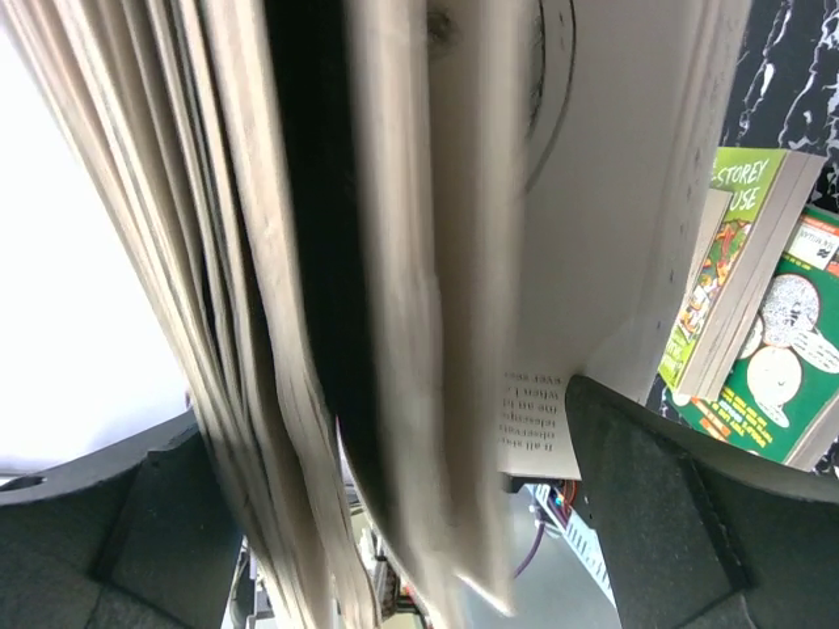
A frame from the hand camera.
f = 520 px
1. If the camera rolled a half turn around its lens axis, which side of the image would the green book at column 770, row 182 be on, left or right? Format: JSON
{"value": "left"}
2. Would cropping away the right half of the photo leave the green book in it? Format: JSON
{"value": "no"}
